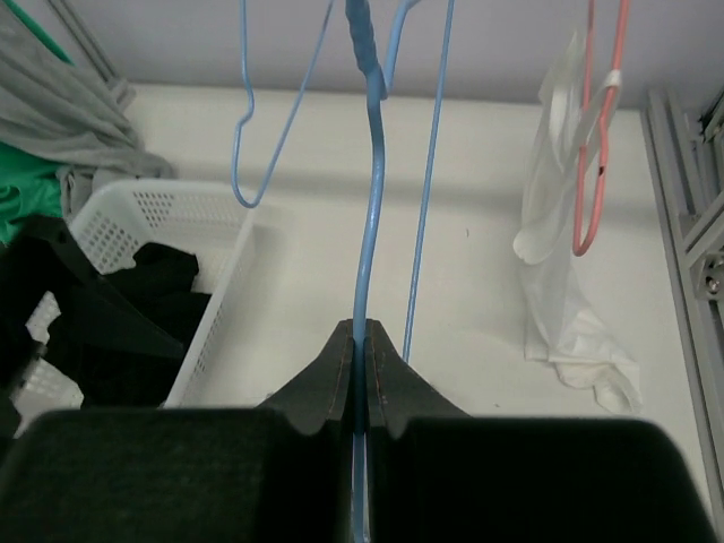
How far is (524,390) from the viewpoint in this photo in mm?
498

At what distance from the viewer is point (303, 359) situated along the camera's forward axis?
55.9 centimetres

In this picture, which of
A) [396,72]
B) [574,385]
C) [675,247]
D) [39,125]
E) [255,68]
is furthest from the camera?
[255,68]

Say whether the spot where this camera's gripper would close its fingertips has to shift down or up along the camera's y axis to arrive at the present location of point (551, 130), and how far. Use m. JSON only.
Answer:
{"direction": "up", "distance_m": 0.148}

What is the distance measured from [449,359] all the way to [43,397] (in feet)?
1.69

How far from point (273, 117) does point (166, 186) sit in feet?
0.97

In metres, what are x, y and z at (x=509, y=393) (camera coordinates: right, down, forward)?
(0.166, 0.132, 0.500)

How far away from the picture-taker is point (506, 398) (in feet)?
1.63

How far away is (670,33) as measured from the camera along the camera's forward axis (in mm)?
624

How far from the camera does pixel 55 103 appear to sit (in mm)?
672

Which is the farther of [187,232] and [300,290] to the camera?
[187,232]

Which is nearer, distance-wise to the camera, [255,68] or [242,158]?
[242,158]

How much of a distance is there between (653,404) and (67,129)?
89.2 cm

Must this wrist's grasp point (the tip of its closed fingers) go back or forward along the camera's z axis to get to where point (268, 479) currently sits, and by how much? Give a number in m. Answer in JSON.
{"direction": "back", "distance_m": 0.114}

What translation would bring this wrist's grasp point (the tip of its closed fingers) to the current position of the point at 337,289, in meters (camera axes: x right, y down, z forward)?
(-0.034, -0.001, 0.458)

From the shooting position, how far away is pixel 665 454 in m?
0.03

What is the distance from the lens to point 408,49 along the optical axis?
746mm

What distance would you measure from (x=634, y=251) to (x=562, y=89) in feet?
0.89

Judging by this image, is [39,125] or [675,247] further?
[39,125]

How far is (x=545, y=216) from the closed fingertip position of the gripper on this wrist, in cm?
27.4

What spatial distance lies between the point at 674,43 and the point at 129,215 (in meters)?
0.84

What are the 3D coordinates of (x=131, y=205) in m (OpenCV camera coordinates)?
(-0.342, -0.106, 0.647)

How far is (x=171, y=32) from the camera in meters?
0.84

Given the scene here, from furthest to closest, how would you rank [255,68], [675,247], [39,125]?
1. [255,68]
2. [39,125]
3. [675,247]

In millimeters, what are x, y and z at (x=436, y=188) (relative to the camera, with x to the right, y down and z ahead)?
(111, -136, 676)

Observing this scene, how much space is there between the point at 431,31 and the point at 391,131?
168mm

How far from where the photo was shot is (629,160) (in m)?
0.65
